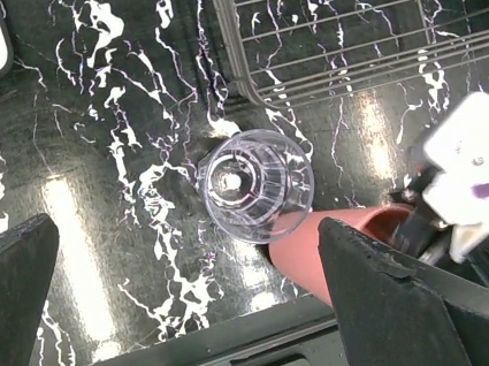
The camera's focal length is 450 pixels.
**Which way, and how far, should the hand shift sideways to be centered on the dish rack at pixel (336, 4)?
A. 13 centimeters right
B. 13 centimeters left**
A

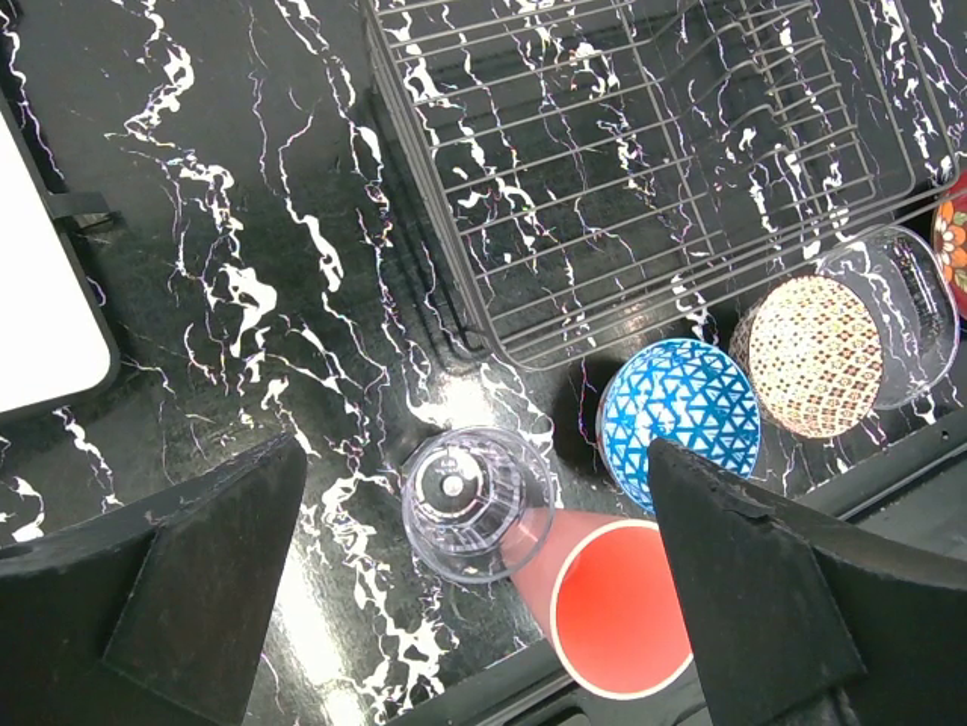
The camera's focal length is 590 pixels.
**Which way, and how far, should the hand shift sideways to be centered on the blue patterned bowl at pixel (680, 392)?
A. 13 centimeters right
B. 13 centimeters left**
A

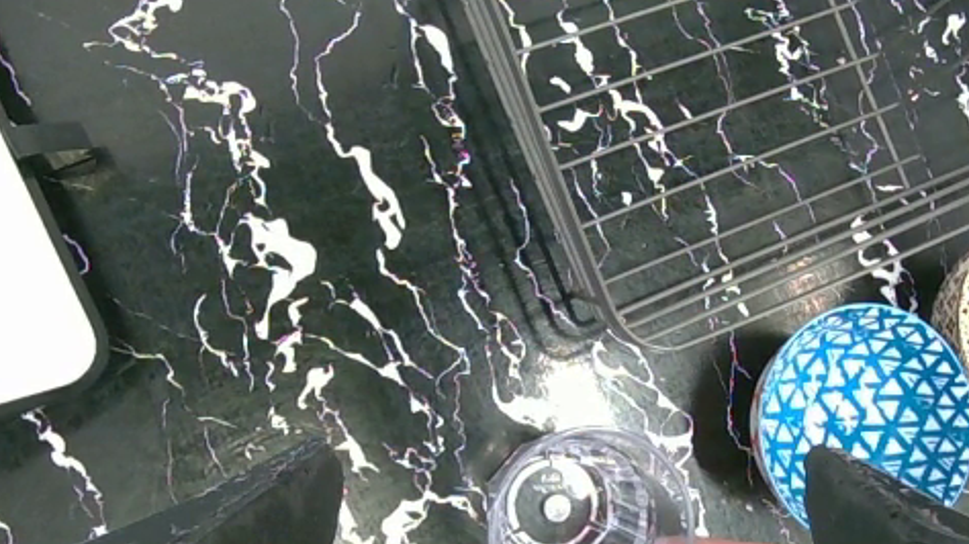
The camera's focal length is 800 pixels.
**Which way, and how far, should the hand shift sideways to be centered on the blue patterned bowl at pixel (865, 385)?
A. 15 centimeters right
B. 15 centimeters left**
A

